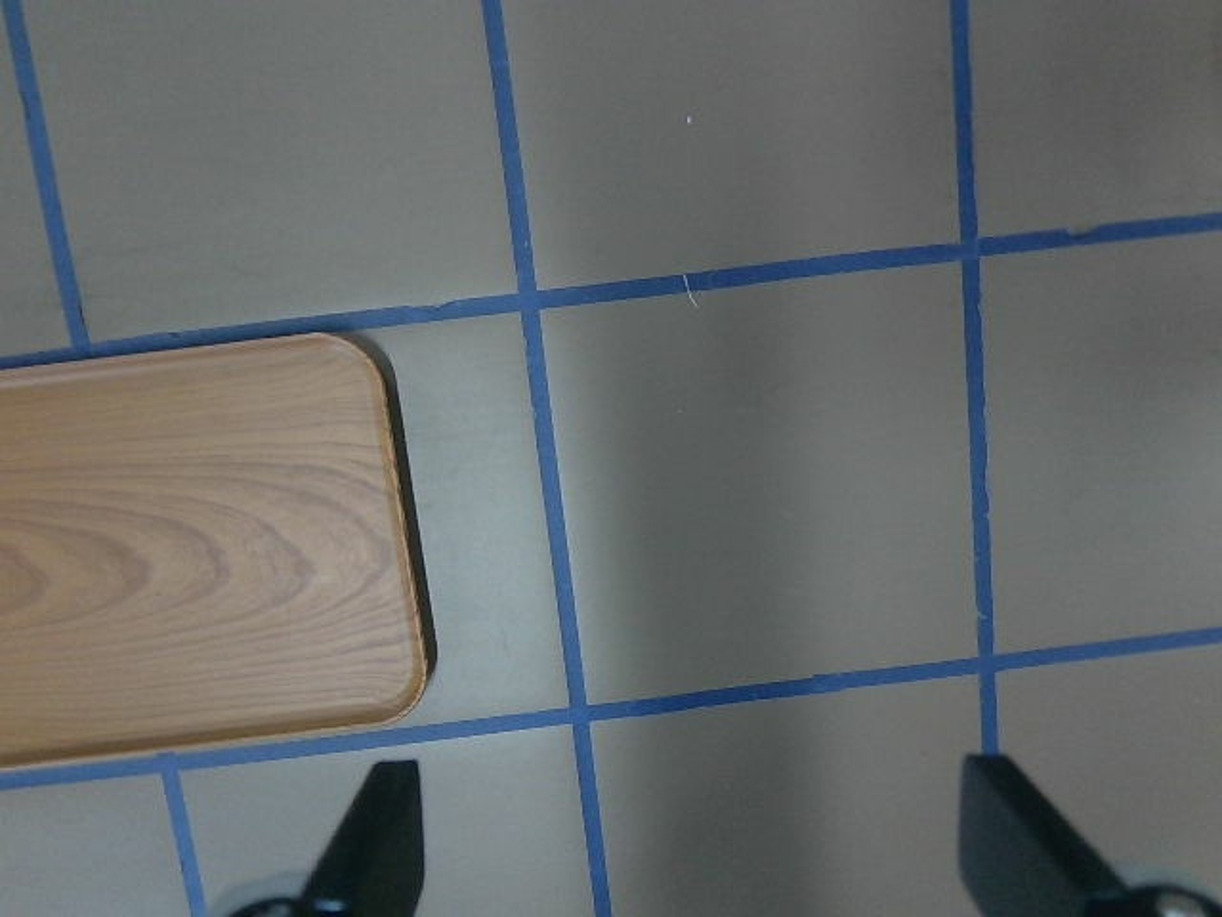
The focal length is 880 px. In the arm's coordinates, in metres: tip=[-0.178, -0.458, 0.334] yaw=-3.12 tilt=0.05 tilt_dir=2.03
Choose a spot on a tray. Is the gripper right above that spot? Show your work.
Tray: at (210, 583)
Where the gripper would land: (625, 473)
Gap right in the image ≈ -0.234 m
Gap up in the image ≈ -0.059 m
Image right, in the arm's axes = (cos(yaw), sin(yaw)) = (cos(-3.12), sin(-3.12)) = (-1.000, -0.022)
Image up, in the arm's axes = (-sin(yaw), cos(yaw)) = (0.022, -1.000)
Move = gap right × image right + gap up × image up = -0.234 × (-1.000, -0.022) + (-0.059) × (0.022, -1.000) = (0.233, 0.064) m
New position = tip + move = (-0.178, -0.458) + (0.233, 0.064) = (0.055, -0.394) m
Distance to move = √(0.233² + 0.064²) = 0.242 m
Lined up (within 0.02 m)? 0.242 ≥ 0.02, so no
